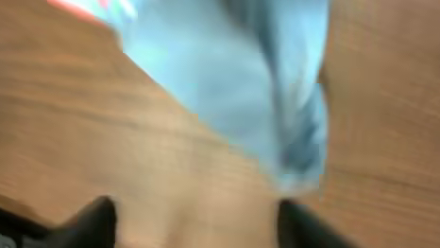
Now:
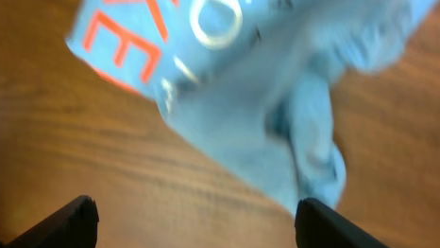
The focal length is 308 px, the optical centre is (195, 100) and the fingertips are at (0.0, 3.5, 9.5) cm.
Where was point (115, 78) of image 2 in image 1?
out of view
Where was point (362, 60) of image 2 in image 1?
out of view
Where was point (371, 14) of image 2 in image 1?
out of view
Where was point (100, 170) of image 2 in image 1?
[64, 115]
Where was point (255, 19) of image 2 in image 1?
out of view
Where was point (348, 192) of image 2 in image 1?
[339, 124]
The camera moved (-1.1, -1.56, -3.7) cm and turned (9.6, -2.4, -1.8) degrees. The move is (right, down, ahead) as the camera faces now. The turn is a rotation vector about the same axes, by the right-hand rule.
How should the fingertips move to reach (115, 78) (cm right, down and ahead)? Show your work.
In image 1: out of view, so can't triangulate
Depth by eye ≈ 23.8 cm
Right of the camera = (x - centre x) × depth / focal length = (115 - 195) × 23.8 / 308 = -6.2 cm
Down from the camera = (y - centre y) × depth / focal length = (78 - 100) × 23.8 / 308 = -1.7 cm
From the fingertips = (right, down, depth) - fingertips = (-6.2, -1.7, 23.8) - (0.0, 3.5, 9.5) = (-6.2, -5.2, 14.3) cm
Between the fingers? no
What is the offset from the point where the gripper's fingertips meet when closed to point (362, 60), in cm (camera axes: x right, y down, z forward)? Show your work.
In image 1: out of view, so can't triangulate
Depth by eye ≈ 18.4 cm
Right of the camera = (x - centre x) × depth / focal length = (362 - 195) × 18.4 / 308 = 10.0 cm
Down from the camera = (y - centre y) × depth / focal length = (60 - 100) × 18.4 / 308 = -2.4 cm
From the fingertips = (right, down, depth) - fingertips = (10.0, -2.4, 18.4) - (0.0, 3.5, 9.5) = (10.0, -5.9, 8.9) cm
Between the fingers? no
